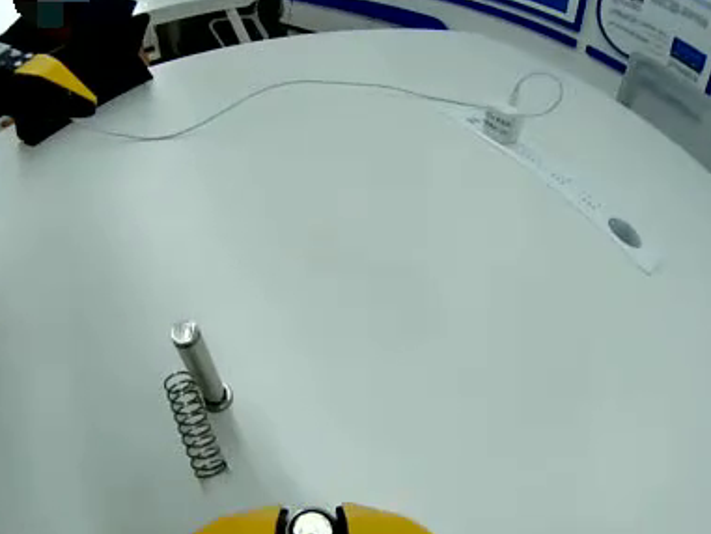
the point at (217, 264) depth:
0.239 meters.
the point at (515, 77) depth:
0.625 meters.
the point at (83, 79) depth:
0.409 meters.
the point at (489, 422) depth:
0.178 meters.
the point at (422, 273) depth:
0.246 meters.
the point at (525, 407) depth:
0.185 meters.
